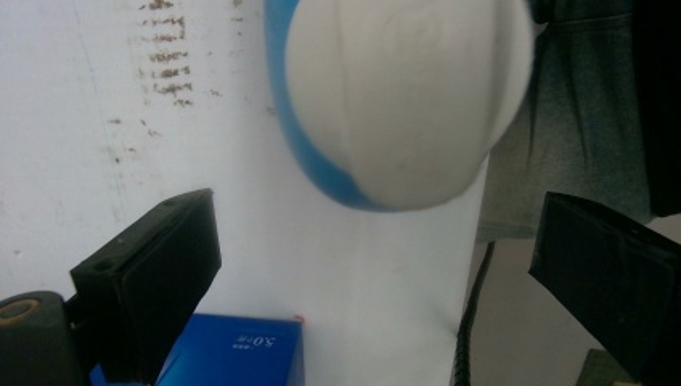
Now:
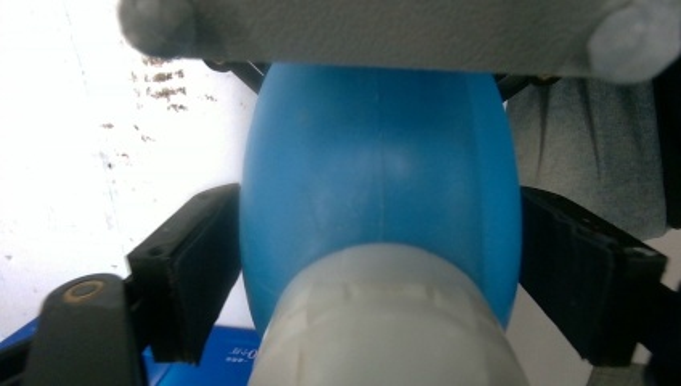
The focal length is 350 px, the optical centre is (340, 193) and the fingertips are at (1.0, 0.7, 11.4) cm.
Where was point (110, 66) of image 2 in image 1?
[116, 64]
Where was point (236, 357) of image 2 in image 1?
[242, 344]
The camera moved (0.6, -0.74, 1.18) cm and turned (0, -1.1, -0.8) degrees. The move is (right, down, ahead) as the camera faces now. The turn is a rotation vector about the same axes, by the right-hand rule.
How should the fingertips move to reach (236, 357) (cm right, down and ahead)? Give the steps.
In image 1: (242, 344)
Lens distortion: small
Without the rotation = (242, 344) rotated by (0, 1.1, 0.8) degrees = (247, 342)
Shift in y = 342 - 357 = -15 px
Pixels from centre = 342 - 193 = 149 px
Depth = (focal length * move down - pixels from centre * move ahead) / shift = (350 * (-0.74) - 149 * 1.18) / (-15) = (-259 - 175.82) / (-15) = -434.82 / (-15) = 29.0 cm
Right of the camera = (x - centre x) * depth / focal length = (236 - 340) * 29.0 / 350 = -8.6 cm
Down from the camera = (y - centre y) * depth / focal length = (357 - 193) * 29.0 / 350 = 13.6 cm
From the fingertips = (right, down, depth) - fingertips = (-8.6, 13.6, 29.0) - (1.0, 0.7, 11.4) = (-9.6, 12.9, 17.6) cm
Would the fingertips close on that exact spot? no
